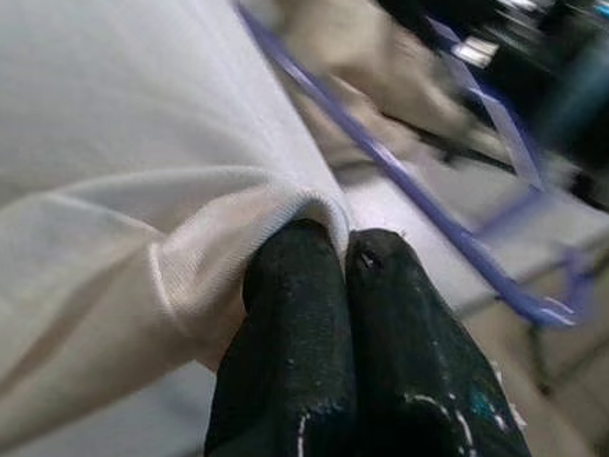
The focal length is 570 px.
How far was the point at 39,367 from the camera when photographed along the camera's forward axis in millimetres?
101

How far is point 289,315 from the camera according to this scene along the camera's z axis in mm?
66

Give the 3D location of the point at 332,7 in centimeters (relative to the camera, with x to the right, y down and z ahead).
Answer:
(1.9, -15.7, 39.6)

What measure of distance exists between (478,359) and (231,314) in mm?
36

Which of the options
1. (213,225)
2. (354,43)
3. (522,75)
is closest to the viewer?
(213,225)

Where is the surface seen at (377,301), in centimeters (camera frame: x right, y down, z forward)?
(0.9, 0.9, 7.1)

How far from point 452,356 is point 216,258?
3.7 cm

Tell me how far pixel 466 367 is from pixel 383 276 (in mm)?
16

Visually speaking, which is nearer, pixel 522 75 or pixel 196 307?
pixel 196 307

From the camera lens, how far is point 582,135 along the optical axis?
0.678ft

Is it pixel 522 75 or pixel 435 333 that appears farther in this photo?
pixel 522 75

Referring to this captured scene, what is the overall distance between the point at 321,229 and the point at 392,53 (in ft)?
1.189

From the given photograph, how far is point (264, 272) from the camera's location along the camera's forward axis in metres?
0.075

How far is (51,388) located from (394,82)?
1.205 feet

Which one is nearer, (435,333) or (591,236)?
(435,333)

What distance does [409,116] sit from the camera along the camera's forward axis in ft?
1.411

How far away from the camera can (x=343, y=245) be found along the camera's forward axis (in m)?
0.085

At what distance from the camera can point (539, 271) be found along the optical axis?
0.369m

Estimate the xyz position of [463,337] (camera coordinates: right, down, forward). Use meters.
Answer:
(0.019, 0.013, 0.069)

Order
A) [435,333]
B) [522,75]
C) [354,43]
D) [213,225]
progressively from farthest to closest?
1. [354,43]
2. [522,75]
3. [213,225]
4. [435,333]

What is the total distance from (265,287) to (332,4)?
1.200 ft

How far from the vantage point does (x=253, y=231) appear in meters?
0.083

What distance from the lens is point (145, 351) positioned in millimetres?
89
